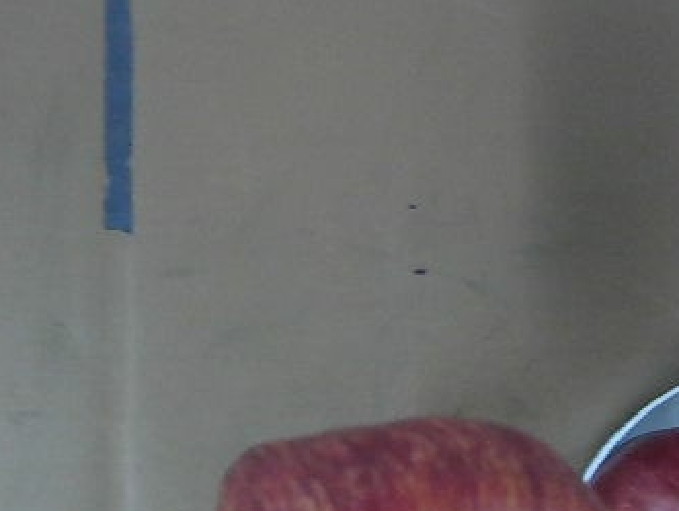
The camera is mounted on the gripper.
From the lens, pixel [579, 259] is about 350 millimetres away.
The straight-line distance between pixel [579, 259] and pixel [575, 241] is 7 millimetres.
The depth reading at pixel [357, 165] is 340 millimetres.
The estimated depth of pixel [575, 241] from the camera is 349 millimetres.
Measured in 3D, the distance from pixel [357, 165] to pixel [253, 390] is 89 millimetres.
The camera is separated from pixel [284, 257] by 339 millimetres.
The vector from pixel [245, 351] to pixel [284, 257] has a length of 36 millimetres.
